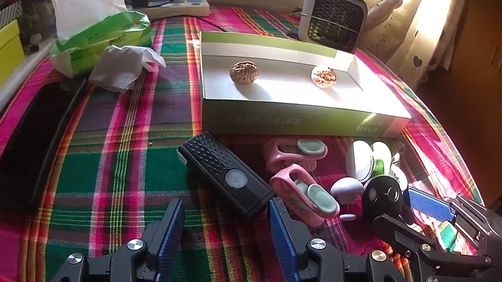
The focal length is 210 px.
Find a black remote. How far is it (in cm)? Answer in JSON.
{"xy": [215, 164], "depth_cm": 13.2}
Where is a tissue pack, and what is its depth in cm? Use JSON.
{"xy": [74, 58], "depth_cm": 18.2}
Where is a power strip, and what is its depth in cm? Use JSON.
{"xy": [199, 8], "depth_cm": 37.6}
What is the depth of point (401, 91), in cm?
30.9
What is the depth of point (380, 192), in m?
0.13
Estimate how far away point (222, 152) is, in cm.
13.8
